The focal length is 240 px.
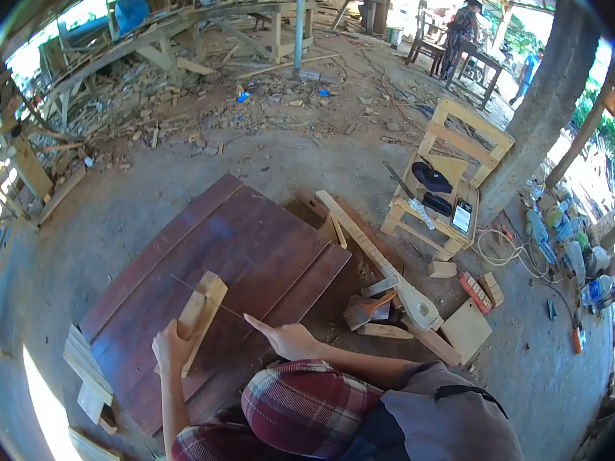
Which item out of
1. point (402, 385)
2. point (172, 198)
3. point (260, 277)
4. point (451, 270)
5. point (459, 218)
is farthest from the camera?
point (172, 198)

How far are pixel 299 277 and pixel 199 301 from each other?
0.871 feet

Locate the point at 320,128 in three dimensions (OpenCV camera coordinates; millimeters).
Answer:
(76, -609, 1313)

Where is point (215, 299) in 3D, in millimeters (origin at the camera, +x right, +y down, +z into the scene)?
(-223, 166, 525)

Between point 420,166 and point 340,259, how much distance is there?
431mm

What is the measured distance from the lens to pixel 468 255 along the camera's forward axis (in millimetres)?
893

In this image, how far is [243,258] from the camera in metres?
0.632

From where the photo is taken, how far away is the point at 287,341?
423 mm

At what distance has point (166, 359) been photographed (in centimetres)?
34.7

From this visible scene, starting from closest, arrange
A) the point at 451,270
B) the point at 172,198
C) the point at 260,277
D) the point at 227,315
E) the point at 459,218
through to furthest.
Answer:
the point at 227,315 → the point at 260,277 → the point at 459,218 → the point at 451,270 → the point at 172,198

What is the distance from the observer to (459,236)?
681 millimetres

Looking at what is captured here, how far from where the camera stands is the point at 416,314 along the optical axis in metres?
0.663

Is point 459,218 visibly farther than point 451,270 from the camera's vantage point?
No

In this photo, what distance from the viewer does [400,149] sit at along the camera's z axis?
1.244 meters

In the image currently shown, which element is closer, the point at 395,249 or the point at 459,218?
the point at 459,218

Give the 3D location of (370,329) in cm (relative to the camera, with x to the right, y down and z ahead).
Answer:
(19.8, 30.7, 67.6)

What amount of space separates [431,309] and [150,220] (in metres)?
1.188

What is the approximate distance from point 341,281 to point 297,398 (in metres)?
0.623

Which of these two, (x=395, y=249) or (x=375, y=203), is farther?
(x=375, y=203)

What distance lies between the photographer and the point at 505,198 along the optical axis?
74.1cm

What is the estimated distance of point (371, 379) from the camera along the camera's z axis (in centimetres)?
36.8

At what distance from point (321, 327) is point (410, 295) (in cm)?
31.0

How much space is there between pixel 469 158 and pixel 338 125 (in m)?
1.022
